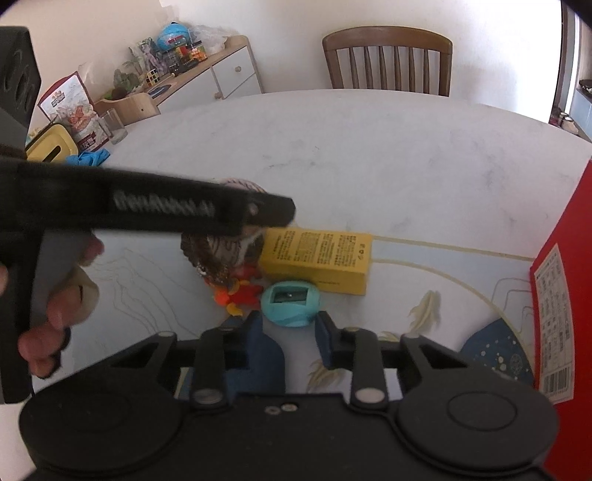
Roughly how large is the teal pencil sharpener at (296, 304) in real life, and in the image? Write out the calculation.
True size ≈ 3.8 cm
Endpoints: (261, 304), (319, 304)
Apparent size = 319 - 261 = 58 px
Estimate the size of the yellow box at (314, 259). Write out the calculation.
True size ≈ 7.2 cm
Endpoints: (260, 254), (370, 265)
Apparent size = sqrt((370 - 260)^2 + (265 - 254)^2) = 111 px
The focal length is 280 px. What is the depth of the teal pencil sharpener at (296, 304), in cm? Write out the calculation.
Distance = focal length * true size / apparent size = 280 * 3.8 / 58 = 18.3 cm
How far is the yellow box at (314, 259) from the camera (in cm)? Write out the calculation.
Distance = focal length * true size / apparent size = 280 * 7.2 / 111 = 18.2 cm
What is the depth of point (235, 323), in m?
0.193
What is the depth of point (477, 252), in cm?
18.1
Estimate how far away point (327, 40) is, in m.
0.728
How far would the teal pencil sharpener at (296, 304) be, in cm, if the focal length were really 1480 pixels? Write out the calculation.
Distance = focal length * true size / apparent size = 1480 * 3.8 / 58 = 97.0 cm
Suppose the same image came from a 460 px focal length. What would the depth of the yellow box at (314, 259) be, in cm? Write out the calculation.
Distance = focal length * true size / apparent size = 460 * 7.2 / 111 = 29.8 cm
